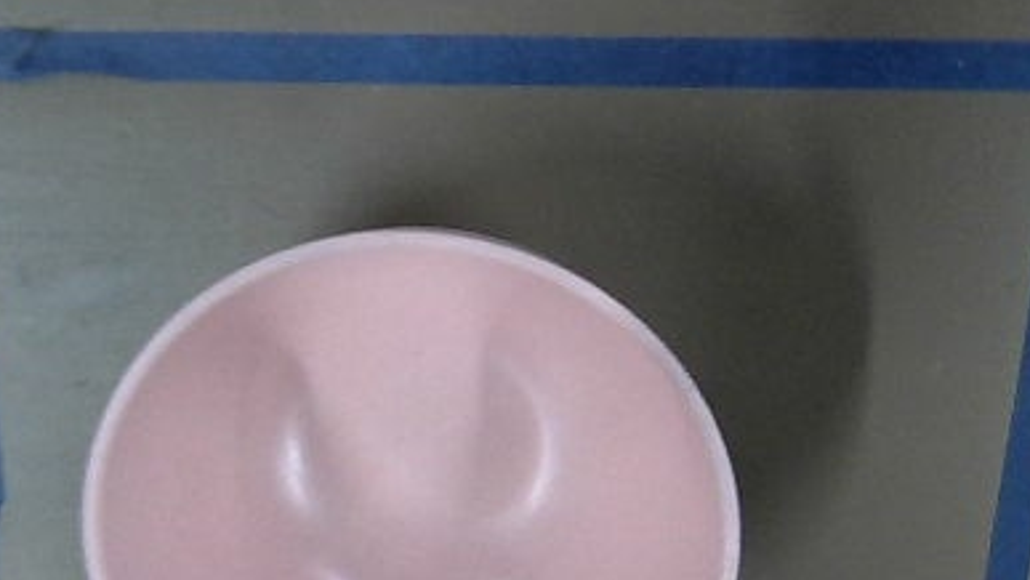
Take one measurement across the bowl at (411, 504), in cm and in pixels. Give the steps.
True span ≈ 11.9 cm
Edge pixels: (83, 526), (738, 526)
Span in pixels = 738 - 83 = 655 px
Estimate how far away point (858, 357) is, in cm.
26.6
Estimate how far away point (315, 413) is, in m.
0.275
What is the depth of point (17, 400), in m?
0.277
